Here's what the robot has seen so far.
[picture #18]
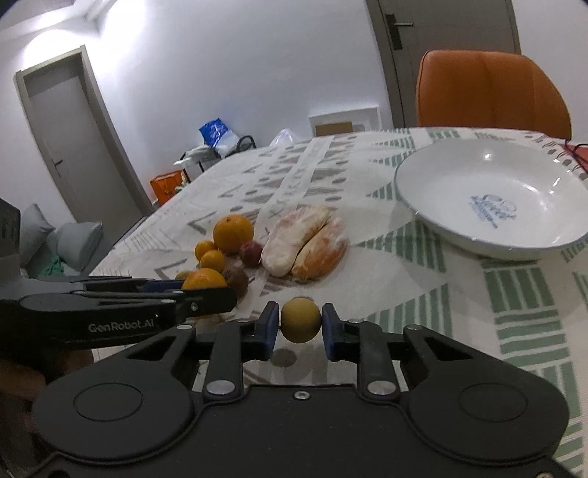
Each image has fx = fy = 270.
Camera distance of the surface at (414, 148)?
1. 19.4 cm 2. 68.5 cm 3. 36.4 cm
3.

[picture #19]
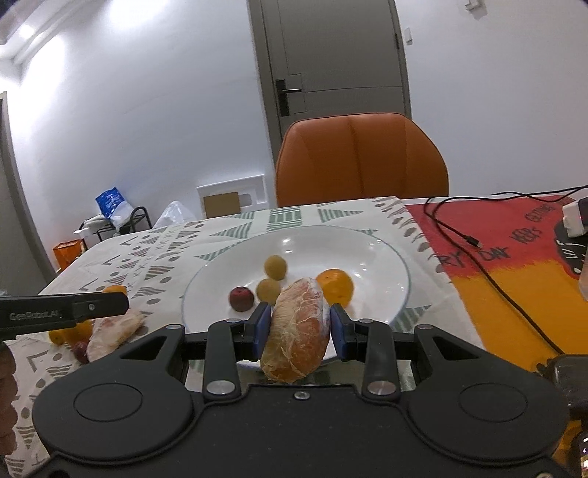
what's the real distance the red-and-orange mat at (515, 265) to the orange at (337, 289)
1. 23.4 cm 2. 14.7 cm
1.

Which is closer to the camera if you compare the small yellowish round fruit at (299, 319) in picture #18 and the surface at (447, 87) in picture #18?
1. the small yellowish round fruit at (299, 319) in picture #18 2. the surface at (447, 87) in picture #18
1.

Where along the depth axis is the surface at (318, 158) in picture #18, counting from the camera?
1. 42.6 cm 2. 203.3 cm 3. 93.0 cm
1.

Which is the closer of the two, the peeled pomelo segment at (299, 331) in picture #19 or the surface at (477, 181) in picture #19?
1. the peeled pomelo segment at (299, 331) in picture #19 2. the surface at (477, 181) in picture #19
1.

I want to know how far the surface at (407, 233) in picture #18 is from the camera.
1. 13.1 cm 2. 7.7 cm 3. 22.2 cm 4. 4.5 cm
3.

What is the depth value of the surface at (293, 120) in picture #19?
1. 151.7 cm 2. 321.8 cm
1.

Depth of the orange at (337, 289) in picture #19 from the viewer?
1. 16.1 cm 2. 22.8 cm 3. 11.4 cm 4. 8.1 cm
2.

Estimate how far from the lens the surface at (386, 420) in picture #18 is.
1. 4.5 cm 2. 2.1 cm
1.

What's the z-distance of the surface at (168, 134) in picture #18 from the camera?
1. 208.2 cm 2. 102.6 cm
1.

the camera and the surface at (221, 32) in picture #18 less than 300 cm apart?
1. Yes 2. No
1.

